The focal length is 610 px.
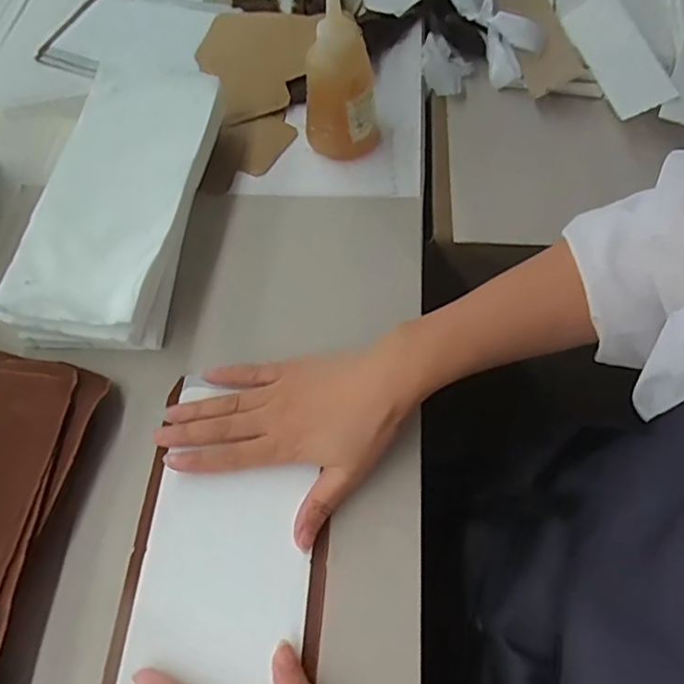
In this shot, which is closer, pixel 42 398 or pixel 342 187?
pixel 42 398

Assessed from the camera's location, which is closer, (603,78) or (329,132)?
(329,132)

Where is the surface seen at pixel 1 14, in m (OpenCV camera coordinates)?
(-0.387, -0.372, 0.689)

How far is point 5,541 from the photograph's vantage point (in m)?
0.388

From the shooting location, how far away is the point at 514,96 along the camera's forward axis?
610mm

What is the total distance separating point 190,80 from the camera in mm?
532

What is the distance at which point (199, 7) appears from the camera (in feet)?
2.161

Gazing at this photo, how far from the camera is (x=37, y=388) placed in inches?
16.63

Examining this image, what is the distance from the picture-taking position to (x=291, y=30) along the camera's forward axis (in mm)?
591

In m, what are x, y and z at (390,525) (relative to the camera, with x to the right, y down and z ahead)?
(0.032, 0.122, 0.410)

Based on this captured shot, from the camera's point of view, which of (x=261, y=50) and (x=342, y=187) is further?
(x=261, y=50)

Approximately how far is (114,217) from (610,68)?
0.477 metres

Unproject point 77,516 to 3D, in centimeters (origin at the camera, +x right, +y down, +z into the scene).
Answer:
(-18.1, 11.9, 42.2)

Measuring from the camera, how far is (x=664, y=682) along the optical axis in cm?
23.9

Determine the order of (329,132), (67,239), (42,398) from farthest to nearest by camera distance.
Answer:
(329,132), (67,239), (42,398)

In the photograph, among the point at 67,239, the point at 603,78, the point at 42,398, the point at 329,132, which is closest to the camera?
the point at 42,398

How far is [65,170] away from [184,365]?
7.70 inches

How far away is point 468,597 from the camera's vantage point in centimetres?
46.1

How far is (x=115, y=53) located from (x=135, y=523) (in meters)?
0.479

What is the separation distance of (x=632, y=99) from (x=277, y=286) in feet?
1.323

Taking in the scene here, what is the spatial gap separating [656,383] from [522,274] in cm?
10.7

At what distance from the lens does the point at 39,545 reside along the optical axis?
40.1 cm
